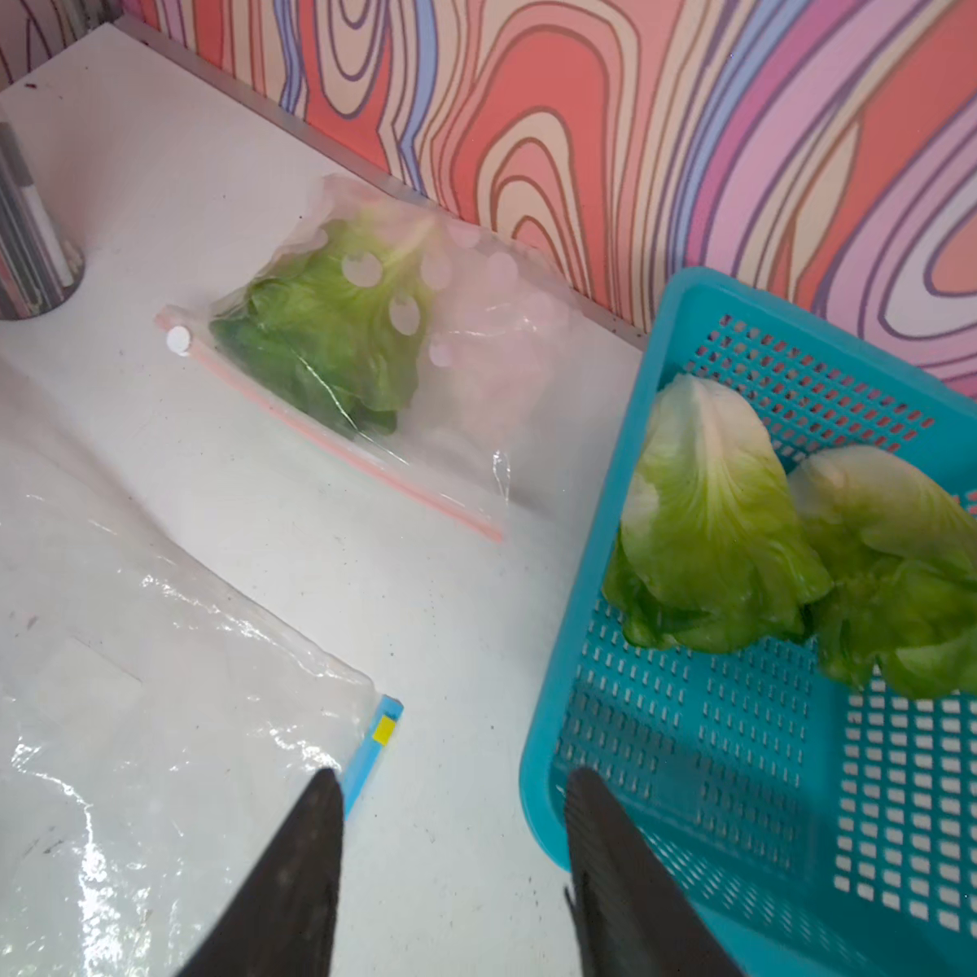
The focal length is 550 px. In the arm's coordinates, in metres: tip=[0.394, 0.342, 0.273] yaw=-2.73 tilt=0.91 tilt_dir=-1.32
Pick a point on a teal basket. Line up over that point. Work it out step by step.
Teal basket: at (844, 819)
Going straight down, the gripper lands at: (369, 768)
Error right in the image ≈ 0.301 m
Error up in the image ≈ -0.026 m
Image right, in the arm's axes = (cos(yaw), sin(yaw)) = (cos(-2.73), sin(-2.73)) = (-0.916, -0.400)
Image up, in the arm's axes = (-sin(yaw), cos(yaw)) = (0.400, -0.916)
Move = error right × image right + error up × image up = 0.301 × (-0.916, -0.400) + (-0.026) × (0.400, -0.916) = (-0.286, -0.097) m
Target = tip + move = (0.394, 0.342) + (-0.286, -0.097) = (0.108, 0.245) m
Distance to move = √((-0.286)² + (-0.097)²) = 0.302 m
Lined up to begin with (within 0.02 m)? 0.302 ≥ 0.02, so no
